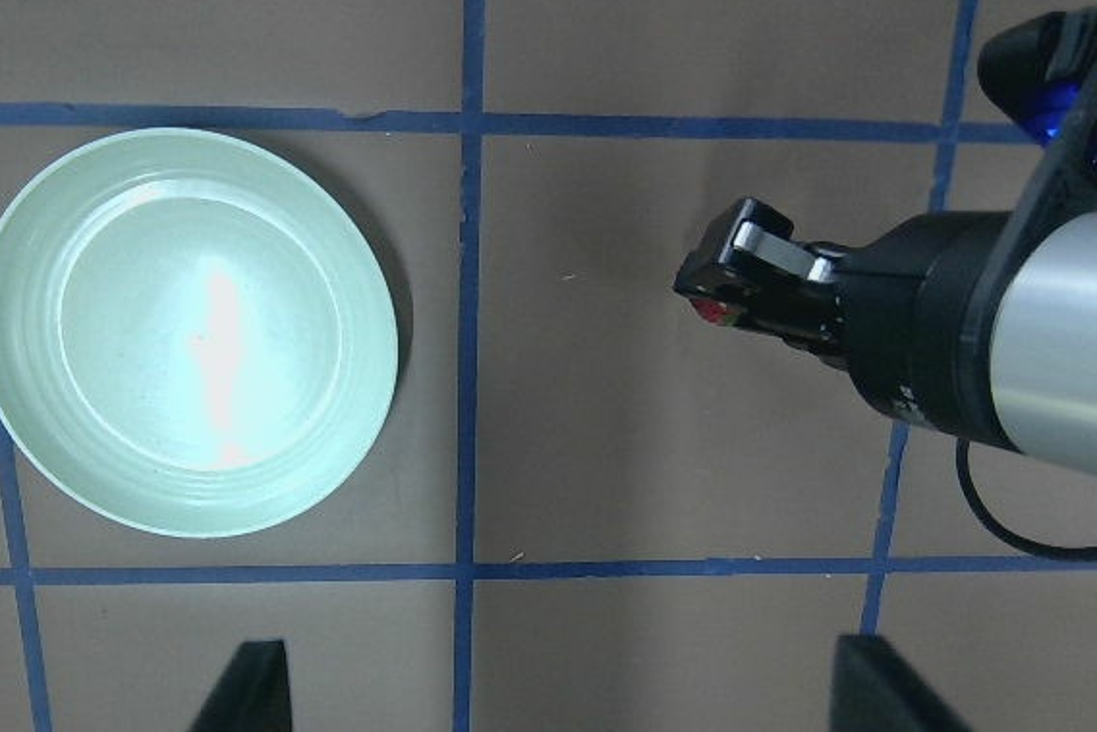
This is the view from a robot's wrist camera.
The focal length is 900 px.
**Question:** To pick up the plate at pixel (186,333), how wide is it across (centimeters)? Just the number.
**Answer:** 19.7

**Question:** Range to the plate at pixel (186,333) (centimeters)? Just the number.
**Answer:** 44.7

